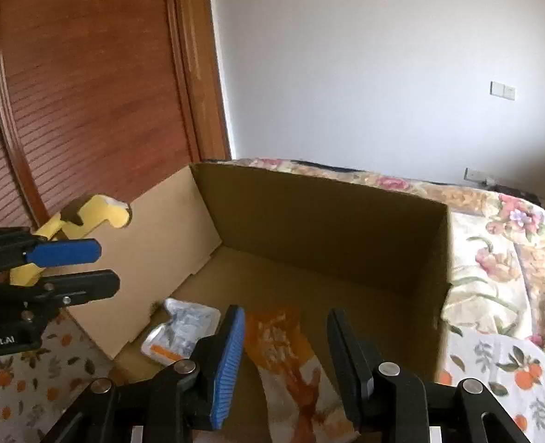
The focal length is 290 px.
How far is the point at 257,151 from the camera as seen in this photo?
2.230 metres

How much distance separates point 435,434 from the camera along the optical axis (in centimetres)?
15.5

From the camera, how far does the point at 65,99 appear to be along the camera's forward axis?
0.603 metres

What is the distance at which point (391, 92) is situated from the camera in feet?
5.014

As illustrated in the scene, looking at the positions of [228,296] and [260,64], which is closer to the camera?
[228,296]

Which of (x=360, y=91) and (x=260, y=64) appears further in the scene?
(x=260, y=64)

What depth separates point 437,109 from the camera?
1440 millimetres

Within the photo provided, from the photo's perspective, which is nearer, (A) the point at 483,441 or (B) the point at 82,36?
(A) the point at 483,441

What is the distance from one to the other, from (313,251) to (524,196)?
6.179ft

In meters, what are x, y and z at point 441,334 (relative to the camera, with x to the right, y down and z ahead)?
(0.088, 0.058, 0.121)

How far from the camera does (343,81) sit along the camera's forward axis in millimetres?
1632

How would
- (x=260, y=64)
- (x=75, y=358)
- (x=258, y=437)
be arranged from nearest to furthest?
(x=258, y=437), (x=75, y=358), (x=260, y=64)

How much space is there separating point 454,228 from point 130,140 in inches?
44.32

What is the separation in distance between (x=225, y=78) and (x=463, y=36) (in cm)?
168.5

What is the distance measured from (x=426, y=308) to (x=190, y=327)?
224 millimetres

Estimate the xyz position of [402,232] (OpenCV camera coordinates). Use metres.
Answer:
(0.124, 0.009, 0.253)

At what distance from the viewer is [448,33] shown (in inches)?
45.14

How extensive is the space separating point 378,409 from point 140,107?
1.045 meters

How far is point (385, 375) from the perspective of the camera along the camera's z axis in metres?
0.067

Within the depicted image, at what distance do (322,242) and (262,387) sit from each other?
0.540 feet

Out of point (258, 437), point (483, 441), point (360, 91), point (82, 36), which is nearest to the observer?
point (483, 441)

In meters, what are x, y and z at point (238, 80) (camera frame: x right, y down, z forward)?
(-0.263, -1.059, 1.949)

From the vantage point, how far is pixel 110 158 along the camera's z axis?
2.643 ft
